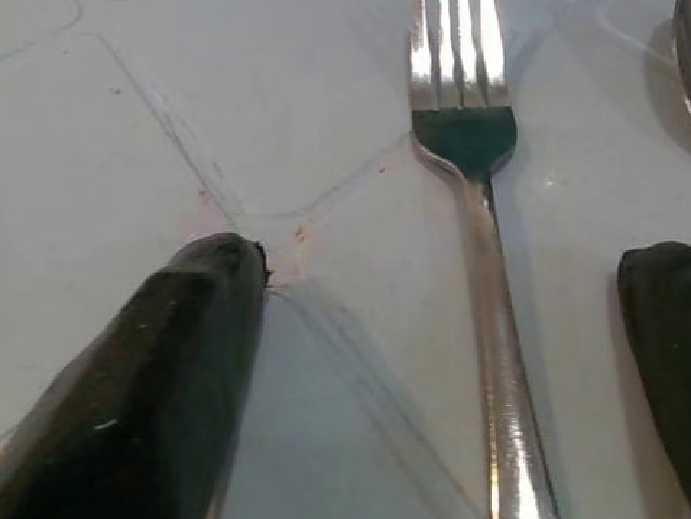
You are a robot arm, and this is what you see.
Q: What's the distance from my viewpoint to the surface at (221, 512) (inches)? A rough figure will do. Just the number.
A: 3
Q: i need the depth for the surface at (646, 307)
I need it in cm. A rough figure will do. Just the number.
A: 9
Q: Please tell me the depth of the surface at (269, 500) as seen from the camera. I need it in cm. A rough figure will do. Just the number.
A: 9
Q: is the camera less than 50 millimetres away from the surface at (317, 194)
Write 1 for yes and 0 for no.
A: 0
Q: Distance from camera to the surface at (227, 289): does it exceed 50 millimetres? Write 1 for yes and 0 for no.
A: 1
